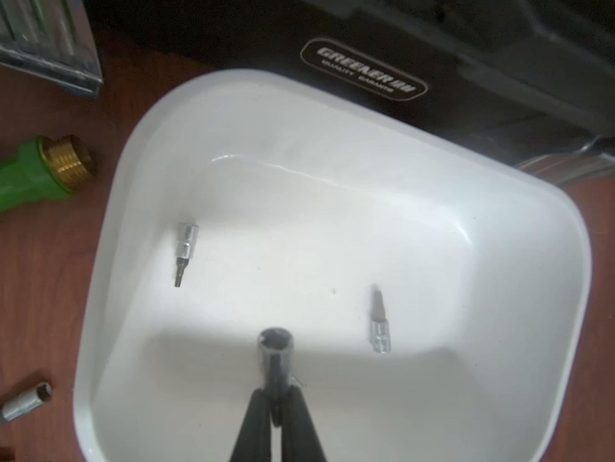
**what depth is the white storage box seen at (126, 187) at
Give it in cm.**
approximately 9.4 cm

**Out of the spot at pixel (237, 74) and the spot at pixel (310, 335), which is closer in?**
the spot at pixel (237, 74)

**Tell me which of the spot at pixel (579, 237) and the spot at pixel (109, 281) sits nearer to the lens.**
the spot at pixel (109, 281)

**What's the depth to the spot at pixel (4, 456)? Give it in cm.**
approximately 13.5 cm

**How far back from the lens is the spot at pixel (181, 113)? Give it in cm.**
approximately 10.3 cm

**How far into the scene is the spot at pixel (549, 383), counting from the camera? Give it in cm.**
approximately 18.0 cm

**How long would a straight line from the white storage box seen at (126, 187) to the spot at pixel (4, 456) be? Give it in cm.**
approximately 17.0 cm

